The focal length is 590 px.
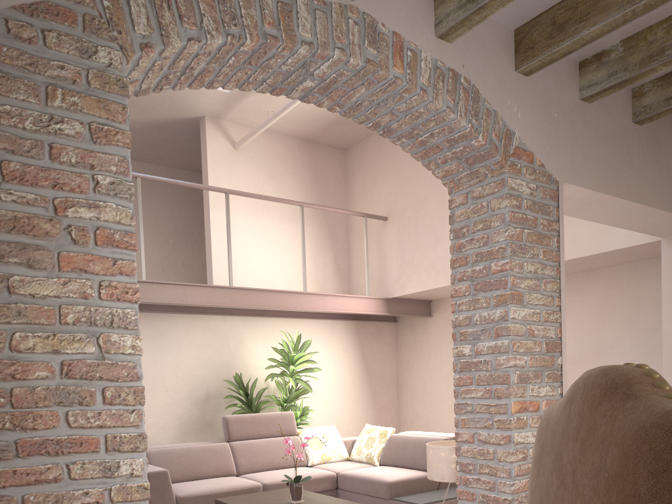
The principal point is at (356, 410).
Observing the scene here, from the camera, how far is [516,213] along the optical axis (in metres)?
2.91

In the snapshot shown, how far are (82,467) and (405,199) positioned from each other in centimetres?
593

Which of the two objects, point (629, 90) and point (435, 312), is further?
point (435, 312)

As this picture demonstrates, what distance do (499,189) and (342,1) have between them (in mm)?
1095

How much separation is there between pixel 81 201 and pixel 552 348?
2.30 meters

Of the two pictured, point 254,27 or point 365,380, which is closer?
point 254,27

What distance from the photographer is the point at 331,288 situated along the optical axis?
768 cm

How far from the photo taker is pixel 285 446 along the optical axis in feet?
19.7

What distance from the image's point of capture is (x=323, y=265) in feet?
24.9

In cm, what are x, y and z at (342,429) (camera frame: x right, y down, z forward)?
(-17, 24, 771)

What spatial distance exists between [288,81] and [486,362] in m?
1.57

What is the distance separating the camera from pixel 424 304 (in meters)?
7.56

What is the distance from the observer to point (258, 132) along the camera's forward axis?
6.41 meters

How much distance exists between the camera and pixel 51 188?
171 centimetres

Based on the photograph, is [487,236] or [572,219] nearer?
[487,236]

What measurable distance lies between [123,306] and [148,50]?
2.64 feet

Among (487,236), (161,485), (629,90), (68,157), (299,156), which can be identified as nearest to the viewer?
(68,157)

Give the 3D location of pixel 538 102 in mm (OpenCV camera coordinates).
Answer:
(919, -1554, 2999)

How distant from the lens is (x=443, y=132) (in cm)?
278

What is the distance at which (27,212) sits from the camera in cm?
167

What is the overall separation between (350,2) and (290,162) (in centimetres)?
526

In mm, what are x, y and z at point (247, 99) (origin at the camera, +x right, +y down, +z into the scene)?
(-1148, -3297, 6296)

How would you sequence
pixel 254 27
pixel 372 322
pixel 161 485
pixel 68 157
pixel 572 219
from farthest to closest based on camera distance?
pixel 372 322
pixel 572 219
pixel 161 485
pixel 254 27
pixel 68 157
